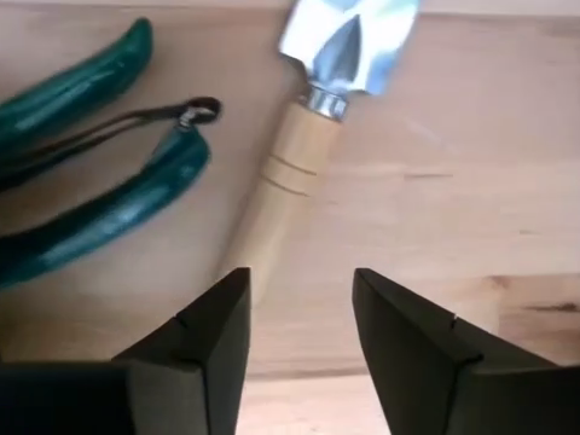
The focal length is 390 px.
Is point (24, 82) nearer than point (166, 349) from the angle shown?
No

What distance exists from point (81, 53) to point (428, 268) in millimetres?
140

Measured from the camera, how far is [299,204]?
12.6 cm

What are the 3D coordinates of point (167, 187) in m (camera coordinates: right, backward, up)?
(-0.034, -0.107, 0.008)

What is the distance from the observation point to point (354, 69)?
11.6 cm

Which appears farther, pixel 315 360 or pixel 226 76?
pixel 315 360

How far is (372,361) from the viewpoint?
3.60 inches

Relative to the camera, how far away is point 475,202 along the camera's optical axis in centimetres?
14.7

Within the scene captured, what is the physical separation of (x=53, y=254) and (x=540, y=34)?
0.164m

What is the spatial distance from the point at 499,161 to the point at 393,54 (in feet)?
0.188

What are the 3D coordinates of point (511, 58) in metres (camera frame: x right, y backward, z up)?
(0.071, -0.130, 0.051)

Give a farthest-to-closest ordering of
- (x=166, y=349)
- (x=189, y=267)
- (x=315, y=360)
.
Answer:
(x=315, y=360) → (x=189, y=267) → (x=166, y=349)

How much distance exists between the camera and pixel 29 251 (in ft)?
0.353

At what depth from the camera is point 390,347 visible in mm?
81

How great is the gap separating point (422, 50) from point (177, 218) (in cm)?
9.6

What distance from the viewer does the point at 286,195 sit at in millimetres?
123

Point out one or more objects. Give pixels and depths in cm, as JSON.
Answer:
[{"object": "green-handled pruners", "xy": [106, 218], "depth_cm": 10.6}, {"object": "trowel", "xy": [301, 133], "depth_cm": 11.7}]

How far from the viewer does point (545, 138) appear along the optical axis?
0.142 metres
